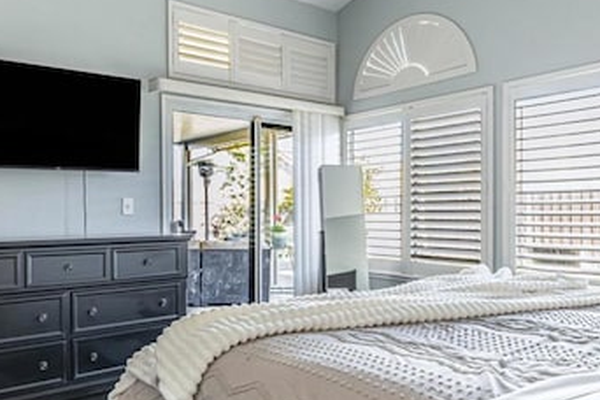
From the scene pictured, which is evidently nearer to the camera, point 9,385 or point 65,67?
point 9,385

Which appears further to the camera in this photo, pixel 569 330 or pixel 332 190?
pixel 332 190

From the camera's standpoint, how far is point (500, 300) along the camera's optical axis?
6.28 ft

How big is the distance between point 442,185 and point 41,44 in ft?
10.0

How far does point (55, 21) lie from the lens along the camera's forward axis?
354 centimetres

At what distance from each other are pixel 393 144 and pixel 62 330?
298 cm

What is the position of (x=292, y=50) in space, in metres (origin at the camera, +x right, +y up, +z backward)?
(-0.08, 1.32, -4.87)

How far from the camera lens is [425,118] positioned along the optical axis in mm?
4500

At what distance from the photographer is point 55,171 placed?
3.51 metres

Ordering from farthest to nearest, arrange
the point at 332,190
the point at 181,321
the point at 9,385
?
the point at 332,190
the point at 9,385
the point at 181,321

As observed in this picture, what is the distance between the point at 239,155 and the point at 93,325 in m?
1.84

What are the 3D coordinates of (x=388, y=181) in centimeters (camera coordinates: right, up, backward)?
(73, 15, -475)

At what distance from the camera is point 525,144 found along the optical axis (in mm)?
3964

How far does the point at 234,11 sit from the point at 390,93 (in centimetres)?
147

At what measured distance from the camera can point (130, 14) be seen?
390cm

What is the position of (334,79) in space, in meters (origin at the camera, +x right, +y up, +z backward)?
(0.30, 1.12, -5.20)

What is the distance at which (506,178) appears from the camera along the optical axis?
402 centimetres

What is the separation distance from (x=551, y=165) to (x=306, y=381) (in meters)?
3.17

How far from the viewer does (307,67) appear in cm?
499

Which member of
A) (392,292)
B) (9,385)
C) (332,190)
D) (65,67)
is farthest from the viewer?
(332,190)

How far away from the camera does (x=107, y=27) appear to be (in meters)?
3.79

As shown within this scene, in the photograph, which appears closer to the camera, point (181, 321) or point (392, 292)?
point (181, 321)

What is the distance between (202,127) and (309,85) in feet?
4.00
